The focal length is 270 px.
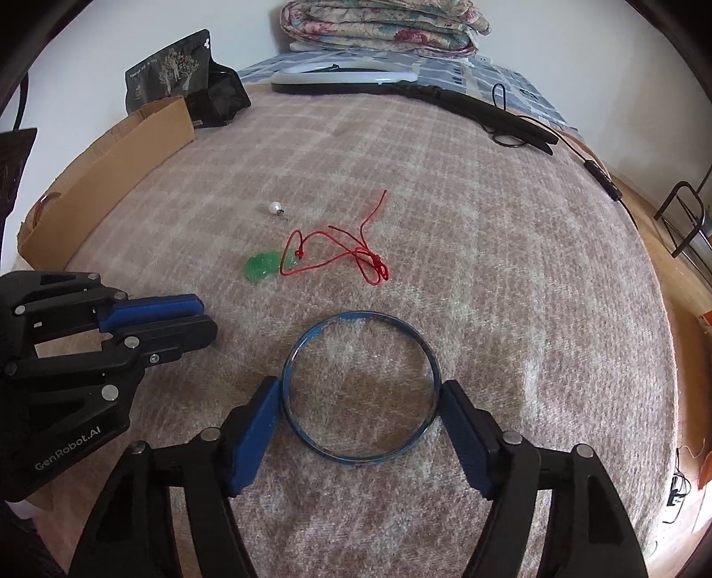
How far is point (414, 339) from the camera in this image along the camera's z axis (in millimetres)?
129

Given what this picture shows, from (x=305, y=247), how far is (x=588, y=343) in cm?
18.4

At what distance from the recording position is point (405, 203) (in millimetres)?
173

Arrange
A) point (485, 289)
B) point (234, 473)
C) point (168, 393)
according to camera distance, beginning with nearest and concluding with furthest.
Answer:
point (234, 473) < point (168, 393) < point (485, 289)

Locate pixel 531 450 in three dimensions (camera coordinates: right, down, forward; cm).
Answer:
(5.5, 4.4, 6.5)

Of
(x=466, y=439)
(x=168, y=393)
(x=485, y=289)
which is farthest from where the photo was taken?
(x=485, y=289)

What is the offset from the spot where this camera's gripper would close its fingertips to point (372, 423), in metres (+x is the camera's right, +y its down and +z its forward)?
(0.005, 0.013, -0.019)

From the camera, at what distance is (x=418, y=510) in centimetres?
9.1

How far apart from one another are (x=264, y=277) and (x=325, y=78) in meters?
0.333

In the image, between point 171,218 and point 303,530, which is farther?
point 171,218

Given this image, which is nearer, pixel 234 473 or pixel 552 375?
pixel 234 473

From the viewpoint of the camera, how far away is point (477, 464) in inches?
2.85

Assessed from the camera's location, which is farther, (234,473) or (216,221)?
(216,221)

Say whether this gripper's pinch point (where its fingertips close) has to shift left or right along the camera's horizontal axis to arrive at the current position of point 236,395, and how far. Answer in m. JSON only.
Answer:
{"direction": "left", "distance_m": 0.058}

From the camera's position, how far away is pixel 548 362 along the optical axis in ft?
0.393

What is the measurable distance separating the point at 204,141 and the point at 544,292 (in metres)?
0.365

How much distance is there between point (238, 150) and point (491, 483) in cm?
30.8

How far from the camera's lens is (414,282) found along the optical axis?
0.142 meters

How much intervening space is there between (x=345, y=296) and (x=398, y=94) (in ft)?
1.137

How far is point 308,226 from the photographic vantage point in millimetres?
163

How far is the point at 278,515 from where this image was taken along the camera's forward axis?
0.090m

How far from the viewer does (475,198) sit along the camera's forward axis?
0.591ft

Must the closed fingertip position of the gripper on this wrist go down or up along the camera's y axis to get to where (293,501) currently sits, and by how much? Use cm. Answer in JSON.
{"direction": "down", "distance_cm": 4.6}

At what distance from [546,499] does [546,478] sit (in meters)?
0.059

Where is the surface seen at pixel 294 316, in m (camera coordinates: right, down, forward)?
(-0.032, 0.004, 0.134)

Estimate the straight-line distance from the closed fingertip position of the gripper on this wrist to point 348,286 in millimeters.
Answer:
50

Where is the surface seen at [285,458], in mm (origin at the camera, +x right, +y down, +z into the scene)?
(-31, 64, 103)
